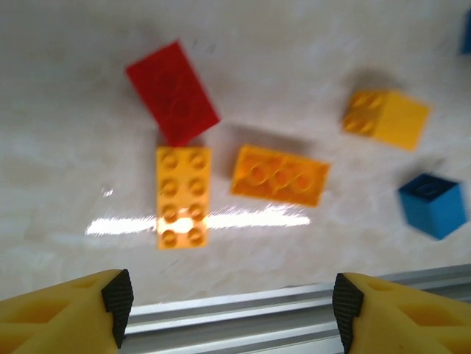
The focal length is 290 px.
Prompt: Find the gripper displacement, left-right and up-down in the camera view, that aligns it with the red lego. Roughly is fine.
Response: To face the red lego head-on, the hand should translate 1 inch to the left and 2 inches up.

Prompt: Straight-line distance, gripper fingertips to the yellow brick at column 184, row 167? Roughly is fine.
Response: The yellow brick at column 184, row 167 is located 4 inches from the end effector's fingertips.

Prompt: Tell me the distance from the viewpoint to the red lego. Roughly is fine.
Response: Measured from the camera, the red lego is 6 inches away.

